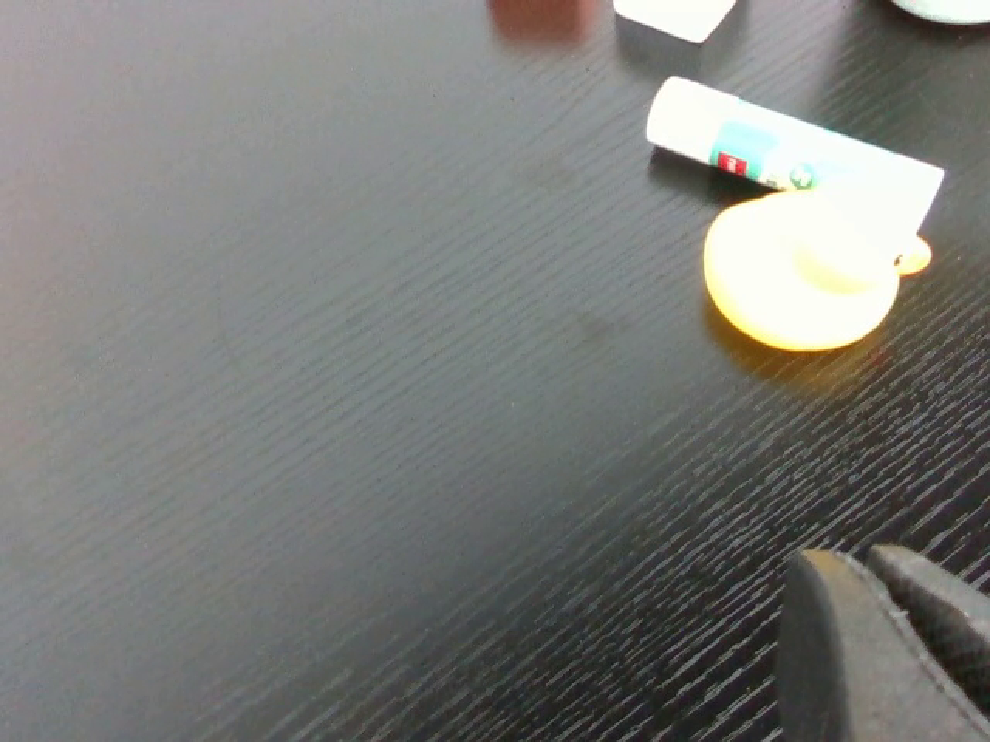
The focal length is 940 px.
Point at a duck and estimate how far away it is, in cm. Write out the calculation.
Pixel: (802, 277)
Edges: (709, 232), (889, 311)
Span in the image = sqrt((889 - 709)^2 + (311 - 232)^2) = 197 px
True span ≈ 4.8 cm
Distance = focal length * true span / span in the image = 940 * 4.8 / 197 = 22.9 cm
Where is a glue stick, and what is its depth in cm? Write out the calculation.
Pixel: (785, 153)
Edges: (652, 106), (932, 205)
Span in the image = sqrt((932 - 652)^2 + (205 - 106)^2) = 297 px
True span ≈ 8.0 cm
Distance = focal length * true span / span in the image = 940 * 8.0 / 297 = 25.3 cm
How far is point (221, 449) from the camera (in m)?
0.261
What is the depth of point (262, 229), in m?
0.298
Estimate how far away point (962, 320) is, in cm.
24.3
